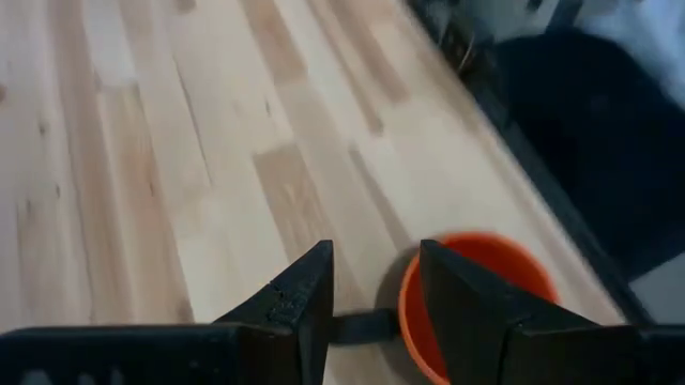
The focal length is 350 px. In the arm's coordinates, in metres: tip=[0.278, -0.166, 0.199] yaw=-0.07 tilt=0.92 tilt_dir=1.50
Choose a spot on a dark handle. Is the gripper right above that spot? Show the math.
Dark handle: at (361, 325)
Spot straight below the gripper: (359, 352)
Offset right in the picture ≈ 0.002 m
Offset up in the picture ≈ 0.018 m
Picture right, in the arm's axes = (cos(yaw), sin(yaw)) = (cos(-0.07), sin(-0.07)) = (0.998, -0.070)
Picture up, in the arm's axes = (-sin(yaw), cos(yaw)) = (0.070, 0.998)
Move = offset right × picture right + offset up × picture up = 0.002 × (0.998, -0.070) + 0.018 × (0.070, 0.998) = (0.003, 0.018) m
Goal = tip + move = (0.278, -0.166) + (0.003, 0.018) = (0.281, -0.148) m
Length of the move = √(0.003² + 0.018²) = 0.018 m
Lined up (within 0.02 m)? 0.018 < 0.02, so yes
